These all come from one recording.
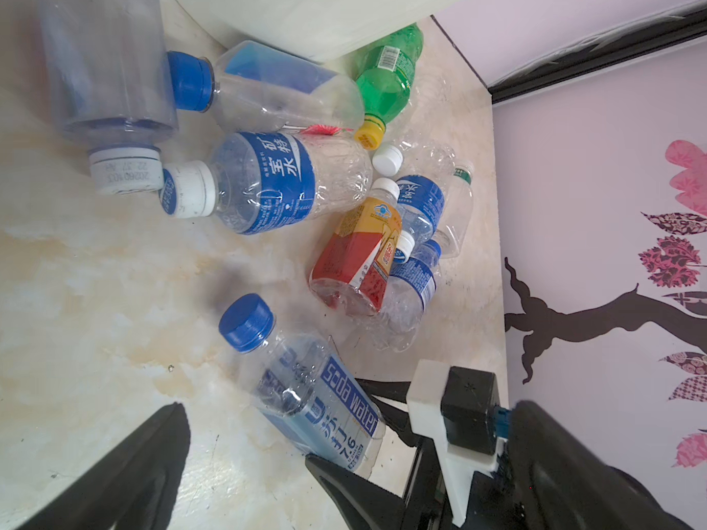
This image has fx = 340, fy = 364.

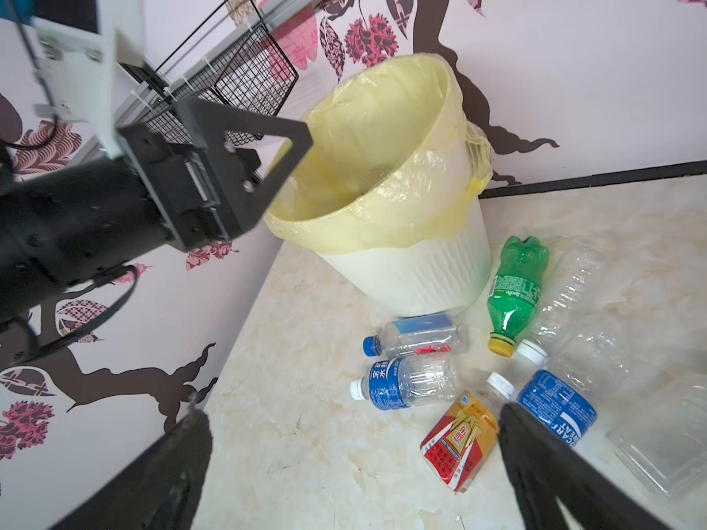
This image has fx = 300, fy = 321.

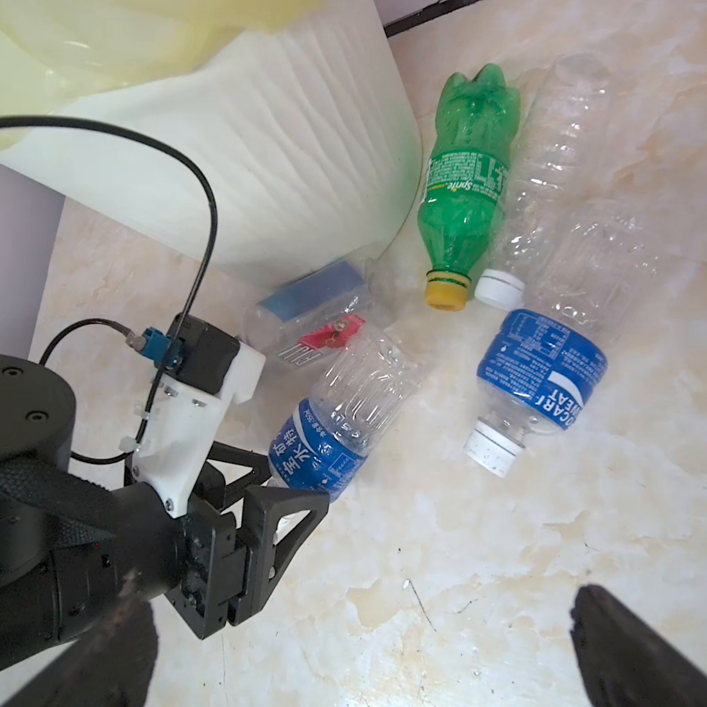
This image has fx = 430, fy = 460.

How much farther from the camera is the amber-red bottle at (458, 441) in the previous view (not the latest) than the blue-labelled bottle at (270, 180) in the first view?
13 centimetres

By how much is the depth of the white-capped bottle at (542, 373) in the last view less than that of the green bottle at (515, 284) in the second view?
16 centimetres

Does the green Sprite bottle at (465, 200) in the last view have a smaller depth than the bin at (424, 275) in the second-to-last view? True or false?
True

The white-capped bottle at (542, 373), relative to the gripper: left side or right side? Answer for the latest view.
Right

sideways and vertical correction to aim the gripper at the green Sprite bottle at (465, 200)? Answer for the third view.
7 centimetres right, then 5 centimetres up

